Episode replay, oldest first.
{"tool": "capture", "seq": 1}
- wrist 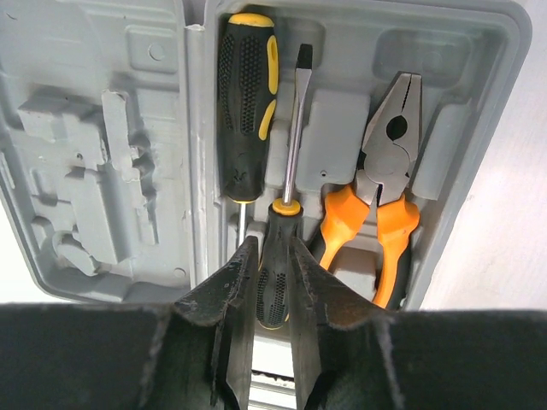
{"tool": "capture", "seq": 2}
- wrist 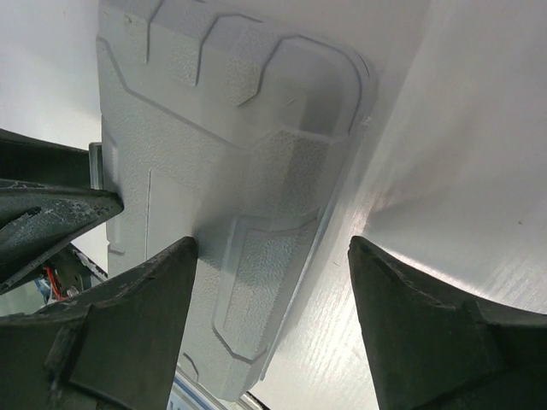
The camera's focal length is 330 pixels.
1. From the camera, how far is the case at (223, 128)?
Roughly 4.6 inches
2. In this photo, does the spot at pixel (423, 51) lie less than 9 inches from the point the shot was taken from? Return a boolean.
True
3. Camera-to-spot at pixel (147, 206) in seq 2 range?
Roughly 6.3 inches
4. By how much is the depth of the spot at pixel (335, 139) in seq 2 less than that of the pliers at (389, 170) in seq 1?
1.8 inches
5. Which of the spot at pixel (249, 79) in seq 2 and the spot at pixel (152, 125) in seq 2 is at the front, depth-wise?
The spot at pixel (249, 79) in seq 2
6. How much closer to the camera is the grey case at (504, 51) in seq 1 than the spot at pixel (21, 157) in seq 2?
2.0 inches
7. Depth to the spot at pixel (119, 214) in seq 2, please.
Roughly 7.0 inches
